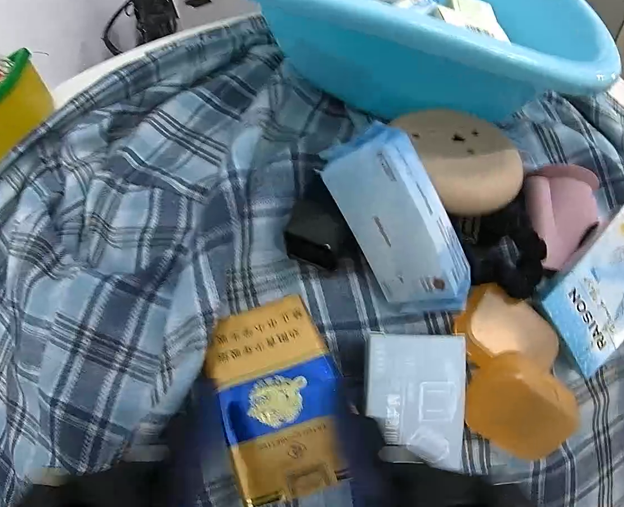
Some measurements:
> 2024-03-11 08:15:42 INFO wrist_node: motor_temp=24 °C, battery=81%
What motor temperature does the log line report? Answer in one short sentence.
The log line reports a motor temperature of 24 °C.
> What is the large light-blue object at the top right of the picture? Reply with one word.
Basin
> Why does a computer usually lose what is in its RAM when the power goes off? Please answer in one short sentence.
RAM is usually volatile memory, so it needs constant power to keep its data.
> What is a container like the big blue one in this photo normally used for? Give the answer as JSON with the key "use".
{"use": "holding water or items, such as for washing"}
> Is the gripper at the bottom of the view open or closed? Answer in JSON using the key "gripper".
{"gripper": "open"}
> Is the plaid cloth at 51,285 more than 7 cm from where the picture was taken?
yep
